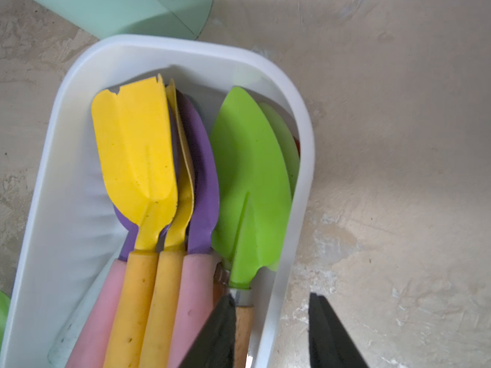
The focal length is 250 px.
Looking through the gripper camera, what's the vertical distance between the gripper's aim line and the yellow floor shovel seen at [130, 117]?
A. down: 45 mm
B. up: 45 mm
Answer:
B.
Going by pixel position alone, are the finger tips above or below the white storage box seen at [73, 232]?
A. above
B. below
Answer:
B.
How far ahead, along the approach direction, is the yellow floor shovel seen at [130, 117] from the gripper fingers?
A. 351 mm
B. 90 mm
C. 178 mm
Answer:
B.
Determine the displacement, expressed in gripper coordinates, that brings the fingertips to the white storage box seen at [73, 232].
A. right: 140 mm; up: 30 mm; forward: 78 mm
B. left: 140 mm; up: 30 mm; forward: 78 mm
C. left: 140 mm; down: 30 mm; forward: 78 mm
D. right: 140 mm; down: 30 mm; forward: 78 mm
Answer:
C.
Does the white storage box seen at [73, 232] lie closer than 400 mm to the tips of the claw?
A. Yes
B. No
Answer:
A.
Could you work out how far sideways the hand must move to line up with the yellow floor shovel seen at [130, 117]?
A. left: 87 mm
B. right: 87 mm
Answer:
A.
